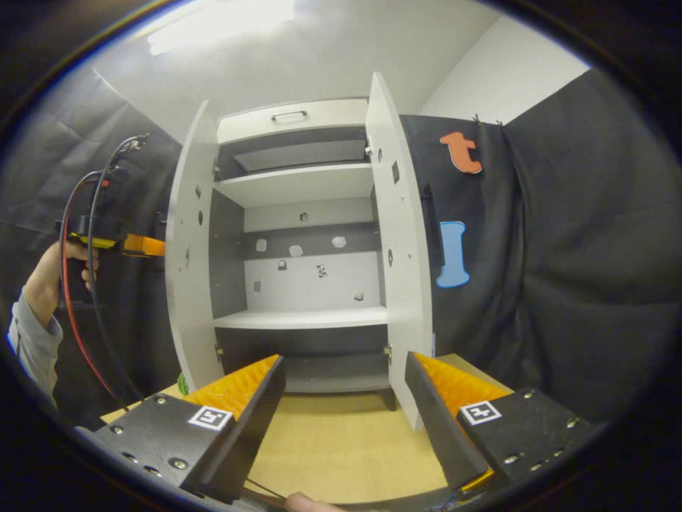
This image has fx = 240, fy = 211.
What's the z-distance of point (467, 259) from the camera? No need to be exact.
about 0.36 m

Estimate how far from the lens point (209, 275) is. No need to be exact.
about 0.23 m

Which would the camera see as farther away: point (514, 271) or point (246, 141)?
point (514, 271)

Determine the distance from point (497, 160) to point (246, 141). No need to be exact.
about 0.45 m

